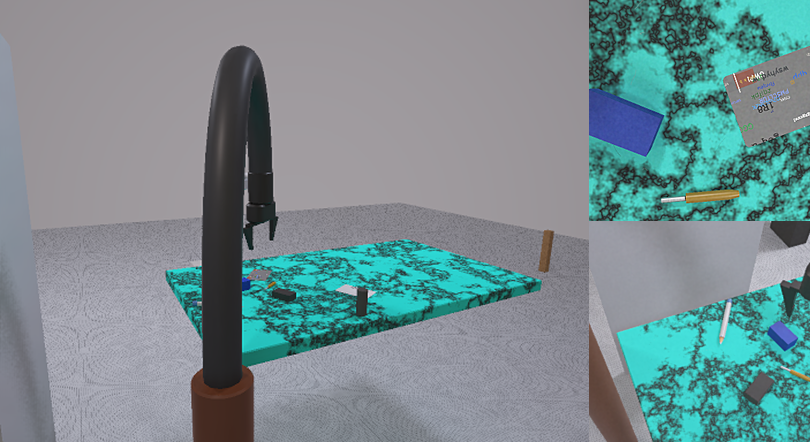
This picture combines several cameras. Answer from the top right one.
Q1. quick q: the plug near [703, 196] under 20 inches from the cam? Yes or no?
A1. Yes.

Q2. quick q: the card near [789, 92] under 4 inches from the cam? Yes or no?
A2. No.

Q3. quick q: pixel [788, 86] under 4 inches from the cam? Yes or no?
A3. No.

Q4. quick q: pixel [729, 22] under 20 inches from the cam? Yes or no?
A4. Yes.

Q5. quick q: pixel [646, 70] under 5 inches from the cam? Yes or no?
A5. No.

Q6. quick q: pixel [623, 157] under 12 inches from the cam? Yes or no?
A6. Yes.

